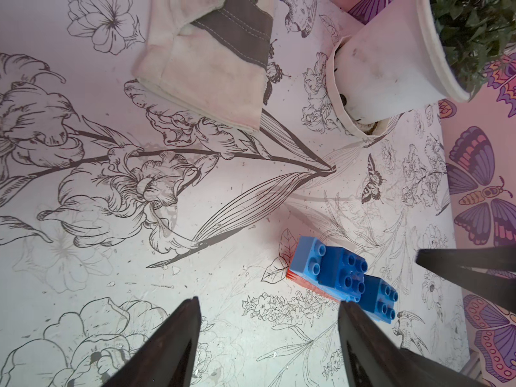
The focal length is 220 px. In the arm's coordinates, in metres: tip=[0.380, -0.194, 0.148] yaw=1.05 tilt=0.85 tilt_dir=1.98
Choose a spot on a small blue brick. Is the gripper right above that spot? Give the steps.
Small blue brick: at (379, 299)
Spot straight below the gripper: (190, 269)
Offset right in the image ≈ 0.150 m
Offset up in the image ≈ -0.026 m
Image right, in the arm's axes = (cos(yaw), sin(yaw)) = (cos(1.05), sin(1.05)) = (0.498, 0.867)
Image up, in the arm's axes = (-sin(yaw), cos(yaw)) = (-0.867, 0.498)
Move = offset right × image right + offset up × image up = 0.150 × (0.498, 0.867) + (-0.026) × (-0.867, 0.498) = (0.097, 0.117) m
Target = tip + move = (0.380, -0.194) + (0.097, 0.117) = (0.477, -0.077) m
Distance to move = √(0.097² + 0.117²) = 0.152 m
Lined up (within 0.02 m)? 0.152 ≥ 0.02, so no
